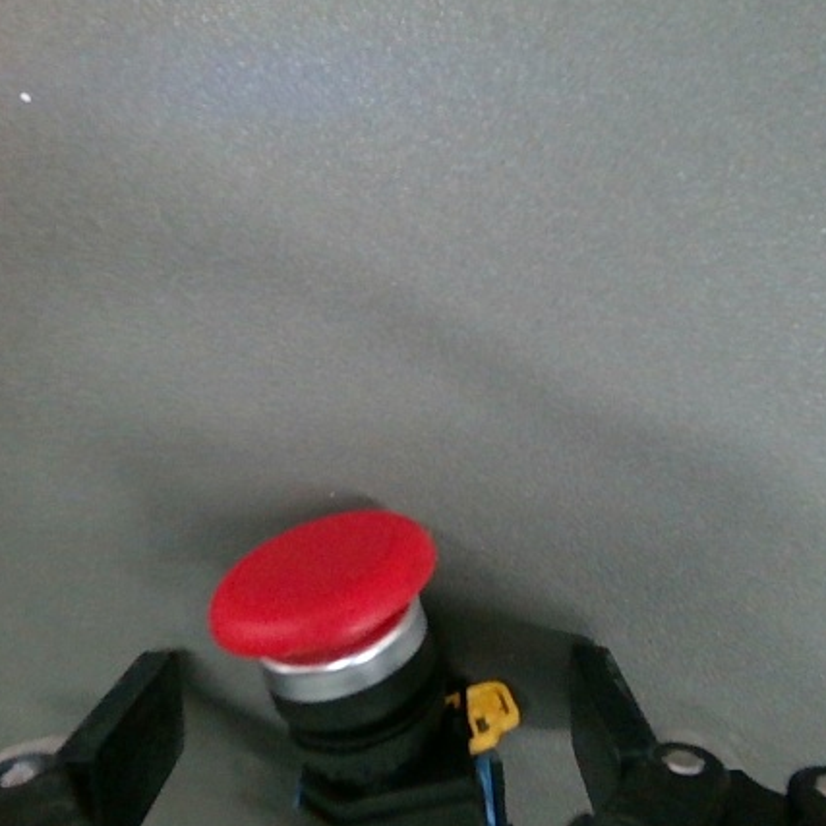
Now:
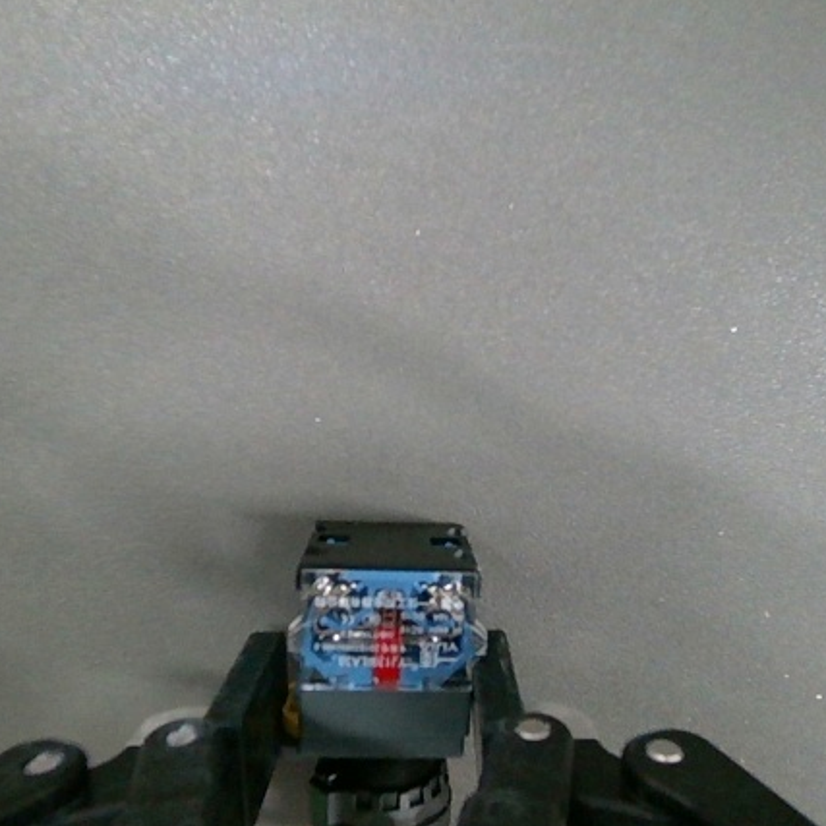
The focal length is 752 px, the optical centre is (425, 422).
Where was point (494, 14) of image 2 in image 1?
out of view
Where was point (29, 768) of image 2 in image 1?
on the gripper
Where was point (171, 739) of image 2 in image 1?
on the gripper
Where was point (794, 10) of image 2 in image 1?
out of view
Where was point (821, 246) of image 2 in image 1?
out of view
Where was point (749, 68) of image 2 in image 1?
out of view
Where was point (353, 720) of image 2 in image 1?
out of view
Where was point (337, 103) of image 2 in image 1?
out of view
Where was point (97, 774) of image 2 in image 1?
on the gripper
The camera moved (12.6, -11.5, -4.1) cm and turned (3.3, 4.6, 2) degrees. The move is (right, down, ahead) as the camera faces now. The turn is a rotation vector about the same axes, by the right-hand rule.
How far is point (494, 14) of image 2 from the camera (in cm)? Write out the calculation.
Match in image 1: out of view, so can't triangulate
Depth: about 14.8 cm
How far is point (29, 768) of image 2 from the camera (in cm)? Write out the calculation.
Match in image 1: it moves with the camera, so can't triangulate
Depth: about 10.6 cm
